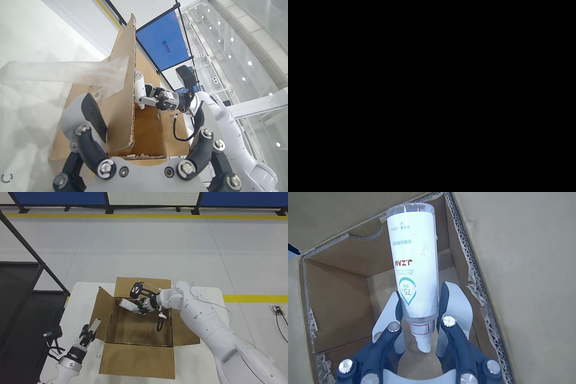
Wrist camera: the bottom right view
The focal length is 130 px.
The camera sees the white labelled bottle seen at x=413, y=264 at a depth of 9.4 cm.
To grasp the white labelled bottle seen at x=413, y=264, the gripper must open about 3.3 cm.
